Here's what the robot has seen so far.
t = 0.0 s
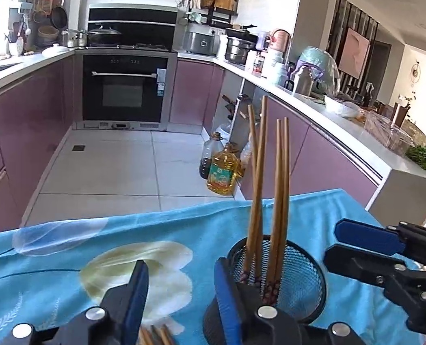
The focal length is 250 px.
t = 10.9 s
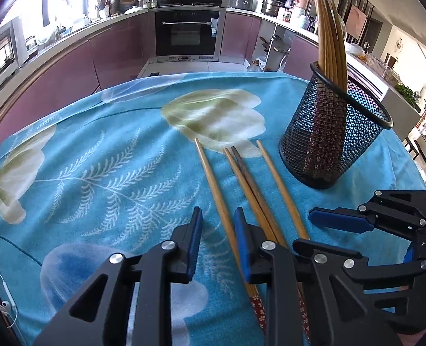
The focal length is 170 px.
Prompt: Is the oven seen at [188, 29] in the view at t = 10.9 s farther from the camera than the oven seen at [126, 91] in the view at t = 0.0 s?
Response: Nope.

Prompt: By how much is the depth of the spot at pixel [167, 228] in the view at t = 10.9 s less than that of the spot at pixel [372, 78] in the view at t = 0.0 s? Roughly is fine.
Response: 10 feet.

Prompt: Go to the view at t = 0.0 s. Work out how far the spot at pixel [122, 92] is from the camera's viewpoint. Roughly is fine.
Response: 7 feet.

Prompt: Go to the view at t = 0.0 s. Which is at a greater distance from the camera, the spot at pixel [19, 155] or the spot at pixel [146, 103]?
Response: The spot at pixel [146, 103].

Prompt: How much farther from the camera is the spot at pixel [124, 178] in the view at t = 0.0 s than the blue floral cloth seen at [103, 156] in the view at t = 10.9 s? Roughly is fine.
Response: 5 feet.

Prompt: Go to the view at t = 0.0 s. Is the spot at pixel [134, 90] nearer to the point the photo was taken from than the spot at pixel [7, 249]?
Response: Nope.

